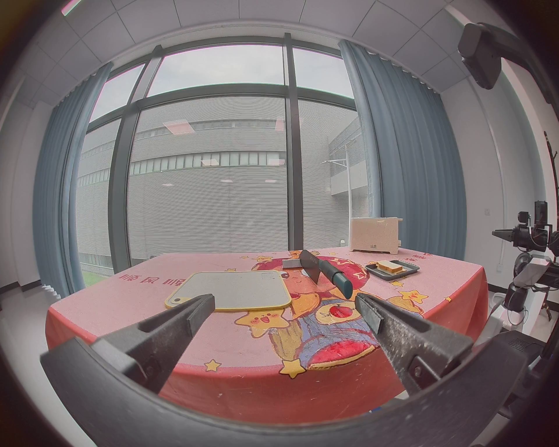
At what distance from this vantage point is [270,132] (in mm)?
1107

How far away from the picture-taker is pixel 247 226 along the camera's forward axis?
112.3 centimetres

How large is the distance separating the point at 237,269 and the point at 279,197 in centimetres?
77.2

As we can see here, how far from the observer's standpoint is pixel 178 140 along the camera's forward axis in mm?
996

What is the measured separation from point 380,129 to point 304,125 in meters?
0.593

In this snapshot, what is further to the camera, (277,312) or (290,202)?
(290,202)

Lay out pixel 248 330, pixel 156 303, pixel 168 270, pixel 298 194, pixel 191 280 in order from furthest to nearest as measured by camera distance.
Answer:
pixel 298 194 → pixel 168 270 → pixel 191 280 → pixel 156 303 → pixel 248 330

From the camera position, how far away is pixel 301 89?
1.006 m

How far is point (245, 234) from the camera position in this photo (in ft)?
3.690

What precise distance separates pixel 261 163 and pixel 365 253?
0.929 meters

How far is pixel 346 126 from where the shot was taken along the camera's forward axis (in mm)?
1095

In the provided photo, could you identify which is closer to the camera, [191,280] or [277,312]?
[277,312]

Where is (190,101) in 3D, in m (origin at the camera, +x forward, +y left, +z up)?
(0.969, 0.770, 1.059)

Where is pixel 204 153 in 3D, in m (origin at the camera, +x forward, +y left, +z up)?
(1.038, 0.580, 0.544)

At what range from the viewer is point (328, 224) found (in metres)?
1.129

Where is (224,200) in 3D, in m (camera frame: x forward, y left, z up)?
(1.087, 0.412, 0.169)

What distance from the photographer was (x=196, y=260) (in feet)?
1.805

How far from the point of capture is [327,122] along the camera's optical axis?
1.075 meters

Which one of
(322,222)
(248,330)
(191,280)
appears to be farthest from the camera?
(322,222)

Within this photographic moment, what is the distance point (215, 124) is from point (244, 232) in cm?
89.9

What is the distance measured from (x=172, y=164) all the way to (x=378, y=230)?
1.438 m

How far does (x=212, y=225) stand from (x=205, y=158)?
523 millimetres

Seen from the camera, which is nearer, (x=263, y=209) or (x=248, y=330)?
(x=248, y=330)
